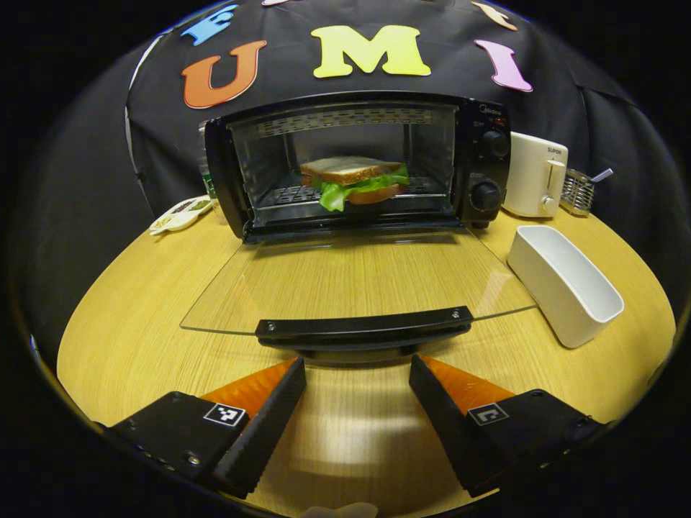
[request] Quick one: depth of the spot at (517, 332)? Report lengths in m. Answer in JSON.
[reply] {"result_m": 0.134}
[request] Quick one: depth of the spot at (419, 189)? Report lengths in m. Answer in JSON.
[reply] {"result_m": 0.250}
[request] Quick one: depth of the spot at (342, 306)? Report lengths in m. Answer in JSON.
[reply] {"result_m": 0.186}
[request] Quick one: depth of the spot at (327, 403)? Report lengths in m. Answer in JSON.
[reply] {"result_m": 0.119}
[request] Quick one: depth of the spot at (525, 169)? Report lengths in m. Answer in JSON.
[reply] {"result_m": 0.219}
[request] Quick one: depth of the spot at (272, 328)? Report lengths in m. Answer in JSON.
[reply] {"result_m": 0.129}
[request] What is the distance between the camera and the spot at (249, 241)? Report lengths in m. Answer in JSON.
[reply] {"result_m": 0.249}
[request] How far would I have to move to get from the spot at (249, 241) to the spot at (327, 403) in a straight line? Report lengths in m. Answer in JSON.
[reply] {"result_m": 0.207}
